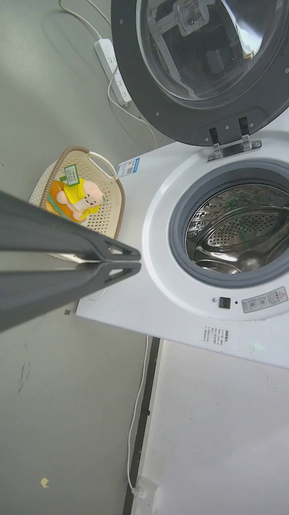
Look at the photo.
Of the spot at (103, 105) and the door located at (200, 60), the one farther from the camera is the spot at (103, 105).
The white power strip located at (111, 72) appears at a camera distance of 806 millimeters.
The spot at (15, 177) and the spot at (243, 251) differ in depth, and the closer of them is the spot at (15, 177).
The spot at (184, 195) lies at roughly 582 millimeters from the camera.
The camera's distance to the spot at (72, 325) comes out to 666 millimeters.
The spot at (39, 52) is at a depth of 575 millimeters.
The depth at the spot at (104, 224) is 657 millimeters.
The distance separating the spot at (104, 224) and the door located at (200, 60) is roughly 480 millimeters.
